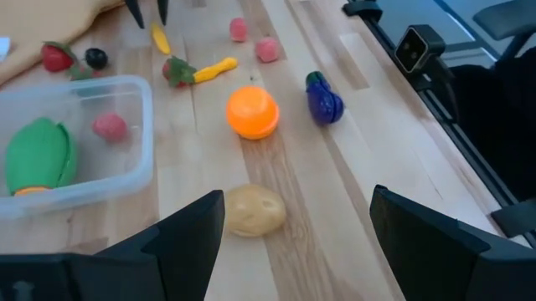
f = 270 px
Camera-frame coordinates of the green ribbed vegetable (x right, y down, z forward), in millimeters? (-200, -5, 234)
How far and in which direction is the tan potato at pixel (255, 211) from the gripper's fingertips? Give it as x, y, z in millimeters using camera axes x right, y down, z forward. (-22, 28, 109)
